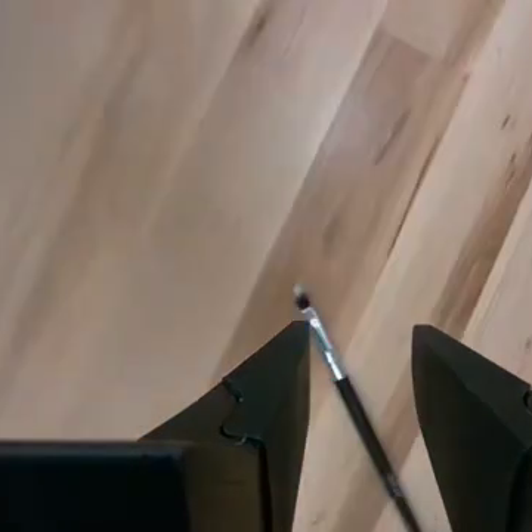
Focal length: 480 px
### lateral/vertical alignment correction for the silver ferrule located at x=334, y=364
Roughly 4mm left and 45mm down.

### Along the gripper's forward direction, how far do the fingertips have left to the silver ferrule located at x=334, y=364?
Around 71mm to go.

